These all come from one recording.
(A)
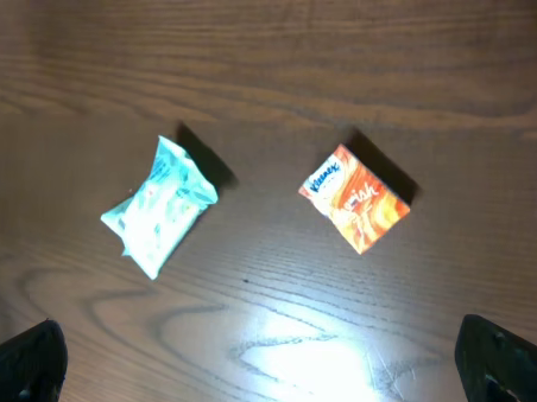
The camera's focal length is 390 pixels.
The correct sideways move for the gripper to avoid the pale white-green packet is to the right.
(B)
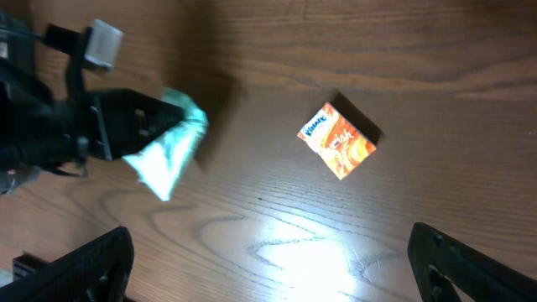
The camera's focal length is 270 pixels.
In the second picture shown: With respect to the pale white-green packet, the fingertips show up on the right side of the frame.
